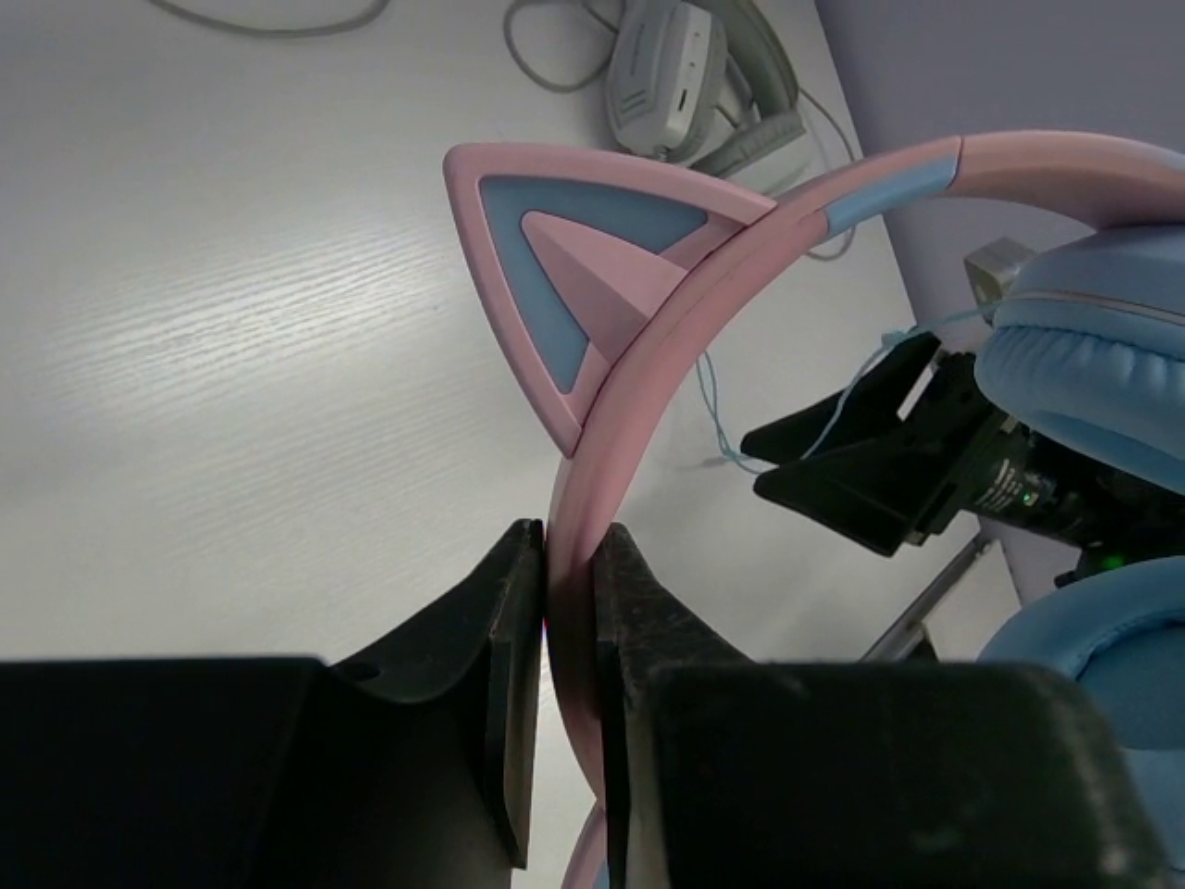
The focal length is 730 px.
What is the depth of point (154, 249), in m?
0.363
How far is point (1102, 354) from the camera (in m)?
0.125
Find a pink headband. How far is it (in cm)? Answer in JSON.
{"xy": [652, 310], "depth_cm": 11.9}
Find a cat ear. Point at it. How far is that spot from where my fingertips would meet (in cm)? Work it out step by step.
Where the fingertips would meet: pixel (569, 534), depth ≈ 14.9 cm
Cat ear: pixel (582, 239), depth ≈ 11.7 cm
Forward = object depth - fingertip depth = 11.7 - 14.9 = -3.2 cm
Right of the fingertips ≈ 0.3 cm
Down from the fingertips ≈ -5.1 cm
Total distance = sqrt(forward^2 + right^2 + down^2) = sqrt((-3.2)^2 + 0.3^2 + (-5.1)^2) = 6.0 cm
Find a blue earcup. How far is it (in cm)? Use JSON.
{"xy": [1084, 352], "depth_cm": 12.7}
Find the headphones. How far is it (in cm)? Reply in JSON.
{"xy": [676, 47], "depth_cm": 48.8}
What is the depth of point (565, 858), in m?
0.473
